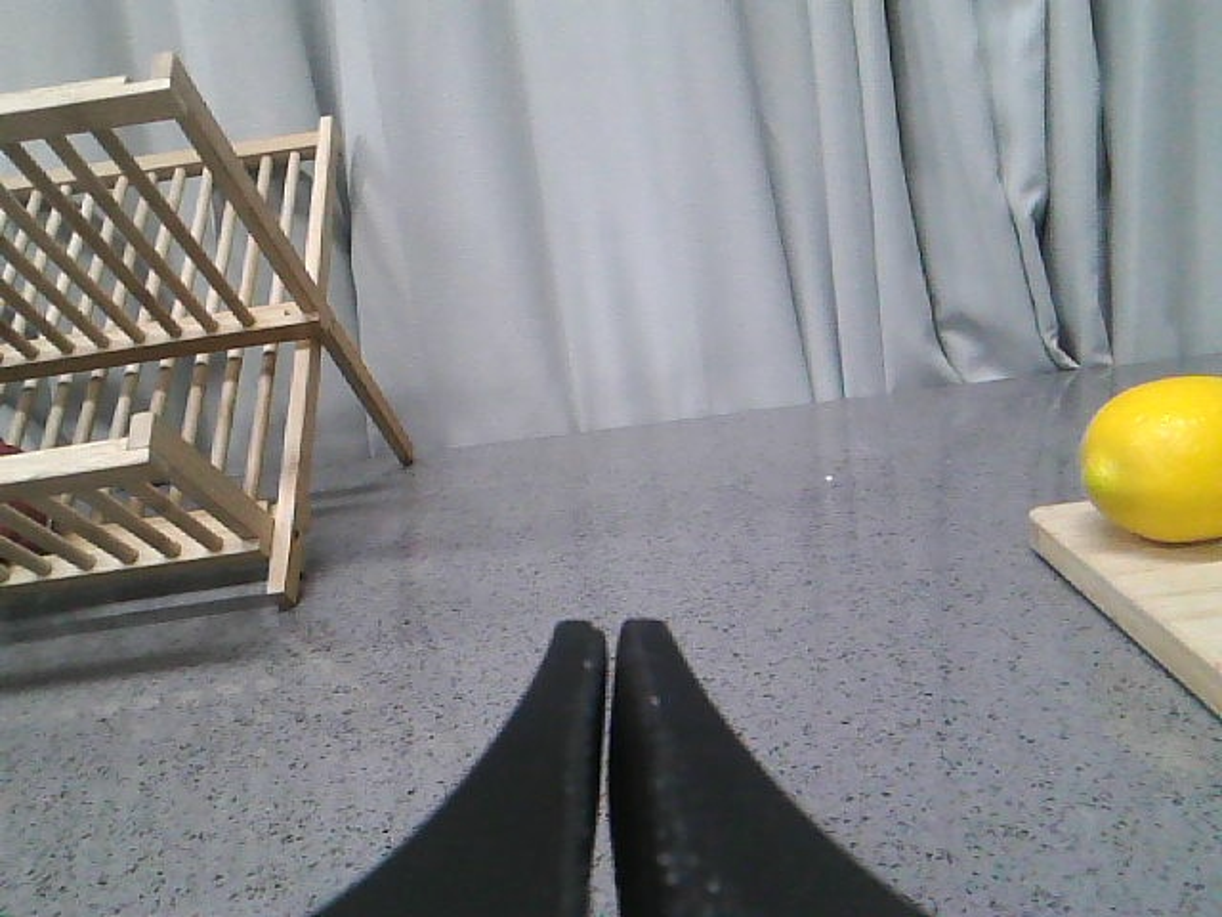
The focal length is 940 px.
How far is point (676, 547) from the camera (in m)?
0.509
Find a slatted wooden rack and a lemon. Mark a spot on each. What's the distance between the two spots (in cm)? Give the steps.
Slatted wooden rack: pixel (142, 291), depth ~ 54.2 cm
Lemon: pixel (1152, 444), depth ~ 35.8 cm
Offset across the image ~ 47.9 cm
Depth offset = 54.2 - 35.8 = 18.4 cm
Total distance = sqrt(offset across the image**2 + depth offset**2) = sqrt(47.9**2 + 18.4**2) = 51.3 cm
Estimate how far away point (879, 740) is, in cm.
31.4
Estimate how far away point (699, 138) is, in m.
0.724
